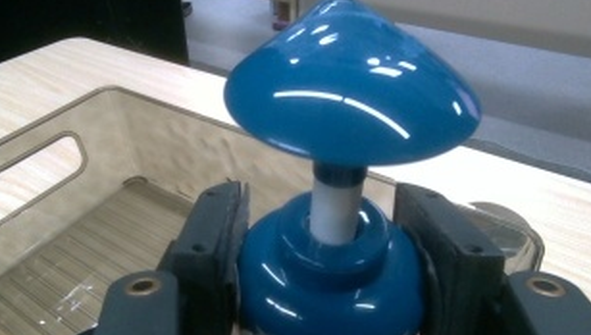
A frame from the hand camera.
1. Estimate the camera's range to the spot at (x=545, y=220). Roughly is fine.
Around 29 centimetres.
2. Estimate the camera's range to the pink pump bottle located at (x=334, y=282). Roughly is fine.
Around 7 centimetres.
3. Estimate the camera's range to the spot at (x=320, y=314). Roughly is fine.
Around 7 centimetres.
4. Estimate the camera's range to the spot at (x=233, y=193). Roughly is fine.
Around 9 centimetres.
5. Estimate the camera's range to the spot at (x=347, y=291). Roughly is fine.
Around 7 centimetres.
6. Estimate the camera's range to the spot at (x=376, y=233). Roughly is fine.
Around 8 centimetres.
